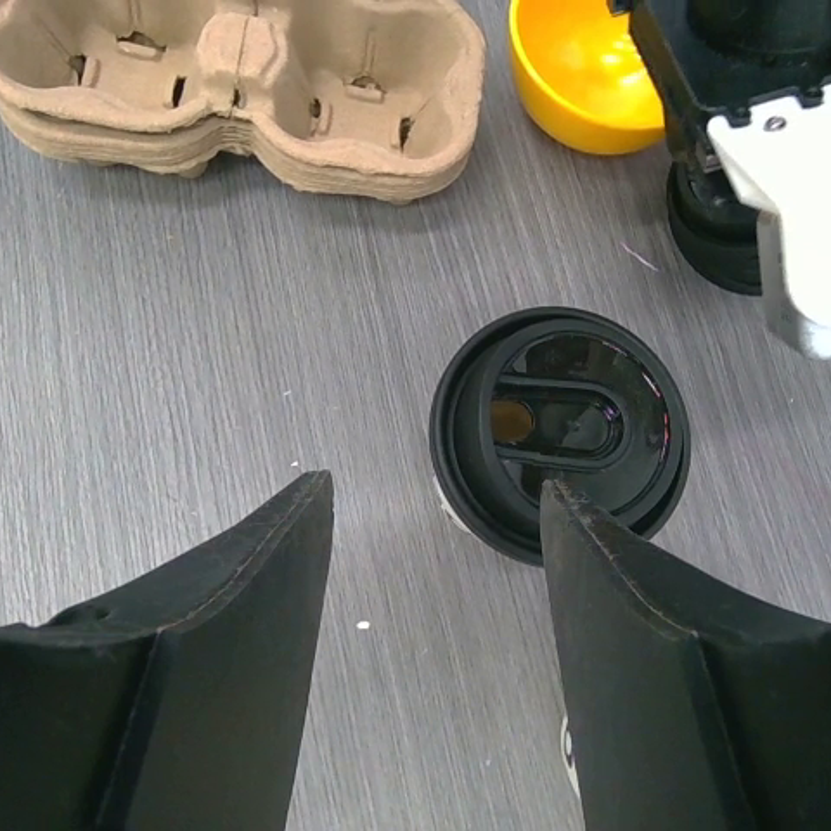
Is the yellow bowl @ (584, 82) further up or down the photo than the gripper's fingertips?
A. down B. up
B. up
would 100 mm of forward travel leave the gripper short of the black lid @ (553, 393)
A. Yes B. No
B. No
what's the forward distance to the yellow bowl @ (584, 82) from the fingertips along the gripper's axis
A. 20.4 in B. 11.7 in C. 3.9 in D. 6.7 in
B. 11.7 in
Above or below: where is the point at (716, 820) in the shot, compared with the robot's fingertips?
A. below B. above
A. below
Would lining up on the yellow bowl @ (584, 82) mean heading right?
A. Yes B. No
A. Yes
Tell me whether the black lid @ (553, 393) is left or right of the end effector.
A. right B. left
A. right
